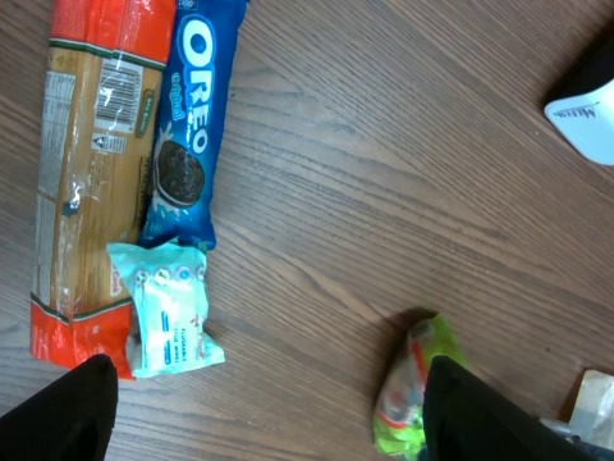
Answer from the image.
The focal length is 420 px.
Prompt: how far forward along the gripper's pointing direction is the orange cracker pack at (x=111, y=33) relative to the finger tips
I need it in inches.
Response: 8.4 inches ahead.

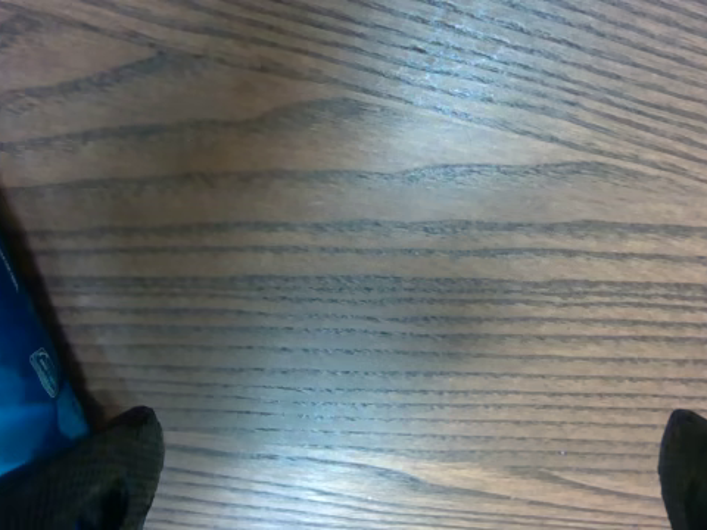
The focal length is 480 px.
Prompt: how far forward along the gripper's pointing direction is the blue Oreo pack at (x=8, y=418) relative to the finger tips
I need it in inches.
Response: 0.9 inches ahead.

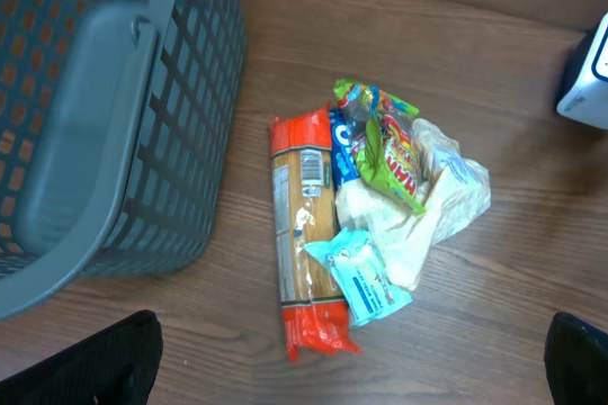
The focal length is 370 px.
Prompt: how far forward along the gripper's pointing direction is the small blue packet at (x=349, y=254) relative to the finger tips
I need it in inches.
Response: 10.1 inches ahead.

